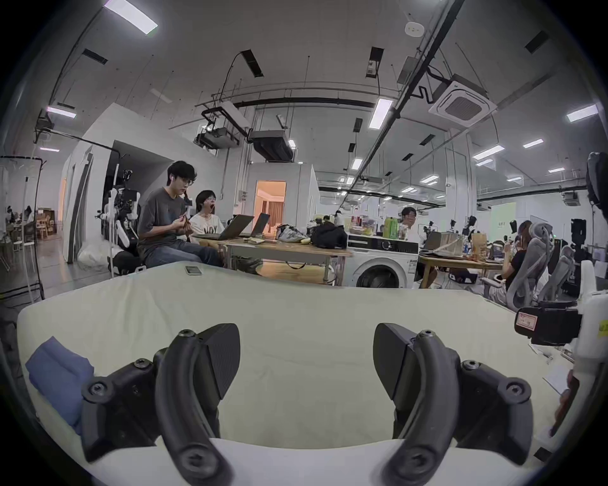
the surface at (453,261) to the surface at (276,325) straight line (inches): 57
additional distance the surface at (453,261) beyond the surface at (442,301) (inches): 16
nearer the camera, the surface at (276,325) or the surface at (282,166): surface at (276,325)
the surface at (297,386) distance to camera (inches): 11
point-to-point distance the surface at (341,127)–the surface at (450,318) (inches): 308
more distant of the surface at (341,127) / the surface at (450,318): surface at (341,127)
